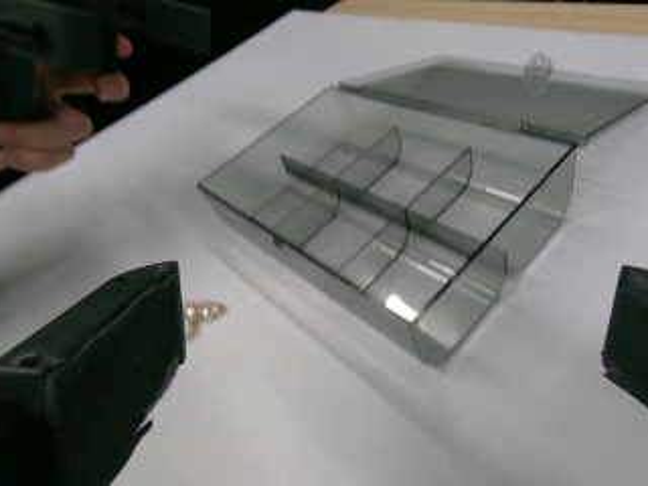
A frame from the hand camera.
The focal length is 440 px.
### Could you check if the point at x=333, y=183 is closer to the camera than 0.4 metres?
yes

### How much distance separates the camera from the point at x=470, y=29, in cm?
roughly 41.3 centimetres

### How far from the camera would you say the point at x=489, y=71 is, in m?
roughly 0.351 metres

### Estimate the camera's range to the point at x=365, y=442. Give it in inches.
roughly 7.2 inches

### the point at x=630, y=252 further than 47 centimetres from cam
no

